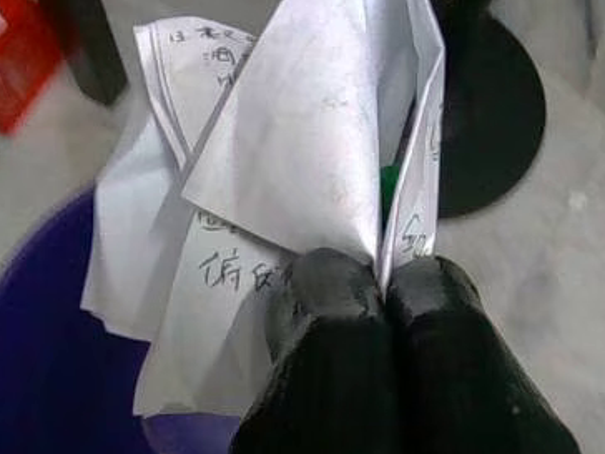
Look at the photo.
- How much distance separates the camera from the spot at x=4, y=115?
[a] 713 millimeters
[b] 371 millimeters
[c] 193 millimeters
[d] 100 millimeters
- [a]
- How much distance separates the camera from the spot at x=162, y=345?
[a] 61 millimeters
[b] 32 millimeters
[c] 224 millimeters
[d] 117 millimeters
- [d]
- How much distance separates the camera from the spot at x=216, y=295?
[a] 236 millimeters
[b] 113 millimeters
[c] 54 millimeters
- [b]
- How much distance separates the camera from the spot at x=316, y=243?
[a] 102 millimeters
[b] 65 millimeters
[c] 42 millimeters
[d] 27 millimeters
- [a]
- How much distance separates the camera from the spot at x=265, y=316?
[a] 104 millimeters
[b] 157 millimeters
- [a]
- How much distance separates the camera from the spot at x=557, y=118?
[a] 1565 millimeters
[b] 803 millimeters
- [b]
